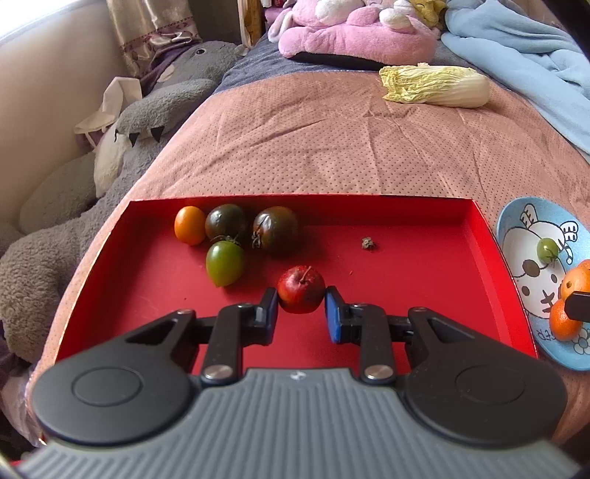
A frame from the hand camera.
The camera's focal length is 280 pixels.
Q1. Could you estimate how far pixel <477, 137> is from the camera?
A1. 13.0 in

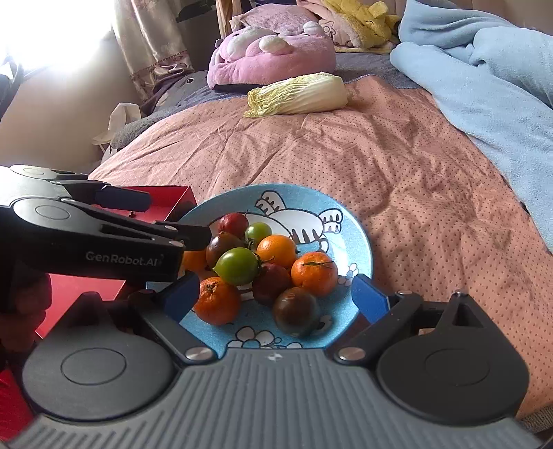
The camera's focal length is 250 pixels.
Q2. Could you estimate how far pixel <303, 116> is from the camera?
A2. 17.9 in

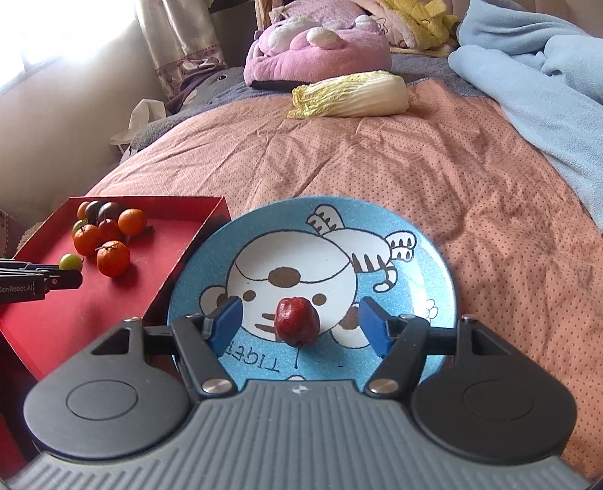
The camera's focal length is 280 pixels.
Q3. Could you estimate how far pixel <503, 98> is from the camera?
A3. 13.2 in

